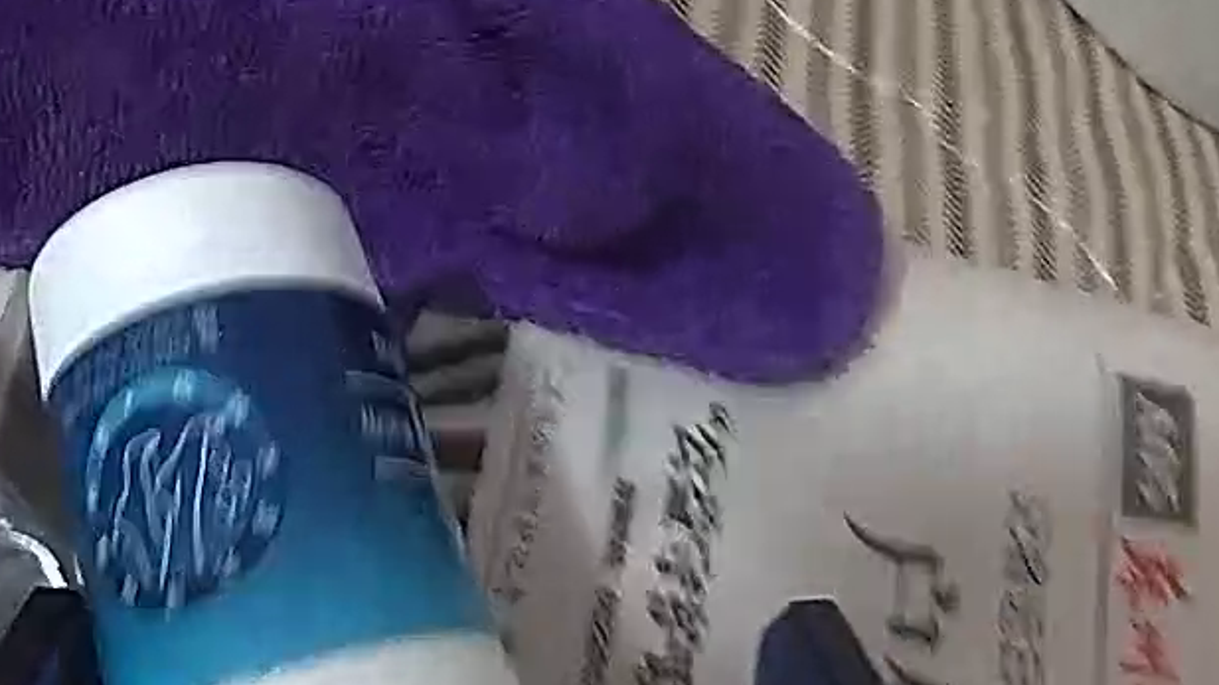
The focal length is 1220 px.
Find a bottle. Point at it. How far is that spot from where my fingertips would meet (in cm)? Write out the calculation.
Where the fingertips would meet: pixel (445, 641), depth: about 12.9 cm
Bottle: pixel (293, 585), depth: about 9.2 cm
Ahead = object depth - fingertip depth = 9.2 - 12.9 = -3.7 cm
Right of the fingertips: about -1.2 cm
Down from the fingertips: about -1.5 cm
Total distance = sqrt(ahead^2 + right^2 + down^2) = sqrt((-3.7)^2 + (-1.2)^2 + (-1.5)^2) = 4.2 cm
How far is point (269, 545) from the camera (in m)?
0.09
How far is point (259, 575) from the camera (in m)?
0.09
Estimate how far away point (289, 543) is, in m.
0.09
